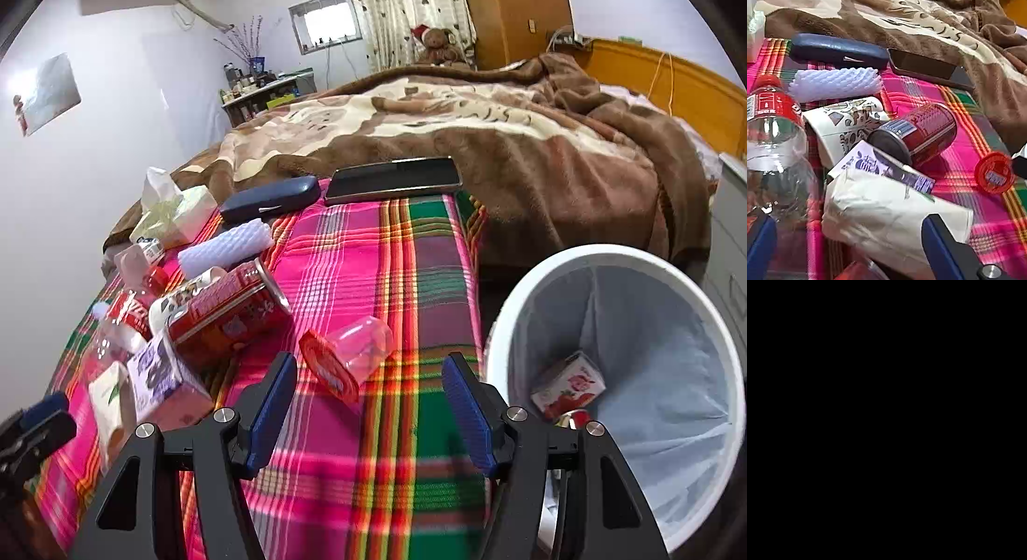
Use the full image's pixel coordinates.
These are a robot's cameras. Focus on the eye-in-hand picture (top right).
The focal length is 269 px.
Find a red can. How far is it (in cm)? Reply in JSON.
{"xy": [919, 131], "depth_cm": 22.0}
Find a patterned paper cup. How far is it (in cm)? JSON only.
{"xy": [846, 122], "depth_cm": 23.2}
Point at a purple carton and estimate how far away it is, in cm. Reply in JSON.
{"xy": [880, 165], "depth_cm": 20.0}
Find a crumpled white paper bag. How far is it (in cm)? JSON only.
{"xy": [889, 213], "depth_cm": 13.9}
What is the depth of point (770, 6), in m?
0.65
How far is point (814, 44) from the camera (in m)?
0.36
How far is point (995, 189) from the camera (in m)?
0.25
